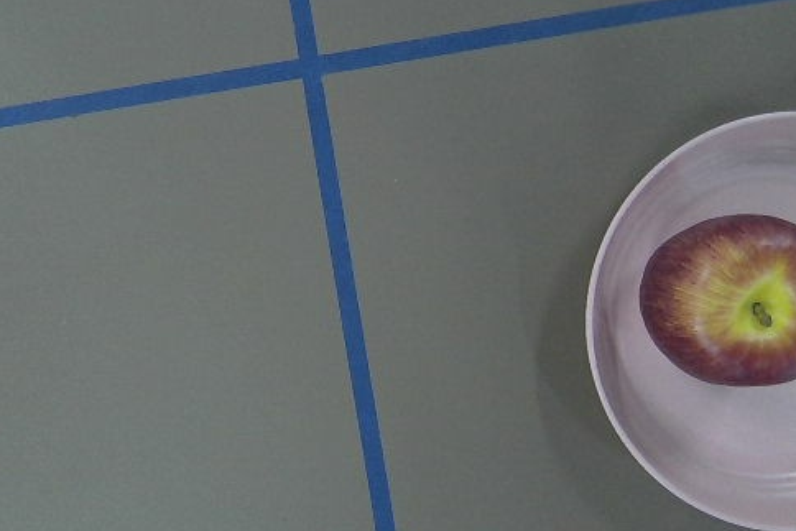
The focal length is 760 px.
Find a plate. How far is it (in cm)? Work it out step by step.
Location: (772, 459)
Edges: (727, 124), (727, 520)
Size in pixels = 520 − 124 = 396 px
Physical size ≈ 19.0 cm
Distance = focal length × physical size / size in pixels = 760 × 19.0 / 396 = 36.5 cm
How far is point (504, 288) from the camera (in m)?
0.39
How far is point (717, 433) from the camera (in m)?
0.38
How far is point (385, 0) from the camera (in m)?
0.39
